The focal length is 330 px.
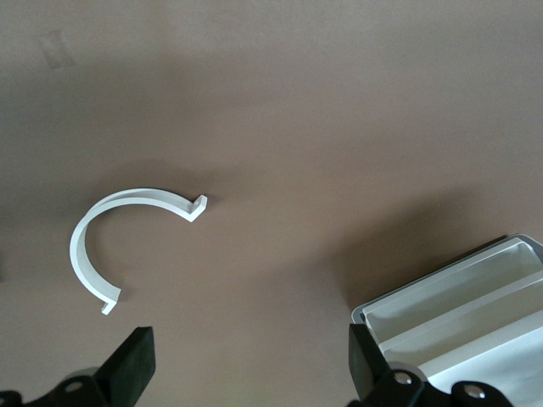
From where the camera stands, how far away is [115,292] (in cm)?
41.0

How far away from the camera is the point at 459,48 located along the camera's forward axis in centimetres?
34.8

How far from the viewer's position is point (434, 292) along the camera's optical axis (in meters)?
0.48

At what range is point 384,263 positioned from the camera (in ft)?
1.54

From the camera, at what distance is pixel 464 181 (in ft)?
1.40

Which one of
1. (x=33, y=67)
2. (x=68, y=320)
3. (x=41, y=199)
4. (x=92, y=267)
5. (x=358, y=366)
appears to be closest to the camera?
(x=358, y=366)

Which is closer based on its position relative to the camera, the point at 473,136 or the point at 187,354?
the point at 473,136

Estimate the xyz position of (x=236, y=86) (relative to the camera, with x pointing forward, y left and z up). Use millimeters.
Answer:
(330, 38, 122)

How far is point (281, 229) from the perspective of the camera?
16.41 inches

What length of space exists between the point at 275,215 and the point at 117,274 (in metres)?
0.21

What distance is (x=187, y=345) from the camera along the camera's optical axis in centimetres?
48.4

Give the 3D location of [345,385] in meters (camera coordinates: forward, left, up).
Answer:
(0.592, -0.130, -0.324)

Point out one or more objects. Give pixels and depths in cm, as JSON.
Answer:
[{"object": "white clip", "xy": [79, 248], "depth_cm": 36.9}]

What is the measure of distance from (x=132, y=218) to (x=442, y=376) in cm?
40.1

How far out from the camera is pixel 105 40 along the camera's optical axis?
295 millimetres

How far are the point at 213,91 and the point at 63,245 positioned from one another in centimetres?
25.1

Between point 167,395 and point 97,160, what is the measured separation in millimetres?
400

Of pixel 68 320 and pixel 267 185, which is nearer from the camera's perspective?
pixel 267 185
